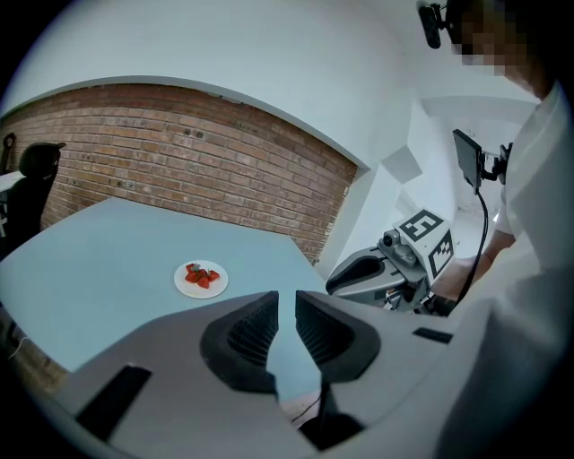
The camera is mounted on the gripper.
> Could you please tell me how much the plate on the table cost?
I'm sorry, but the plate's price can't be told from this photo.
> Tell me the distance from the camera to the surface at (315, 194).
90 centimetres
> Check: the surface at (235, 168) nearer than 50 centimetres to camera? Write 1 for yes and 0 for no.
0
> What's the depth of the surface at (349, 151) in this frame?
72 centimetres
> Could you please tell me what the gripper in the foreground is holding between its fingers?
Nothing, its fingers are empty.
> In this picture, how far from the camera is the plate at pixel (201, 278)?
32 centimetres
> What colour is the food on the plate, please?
Mostly red
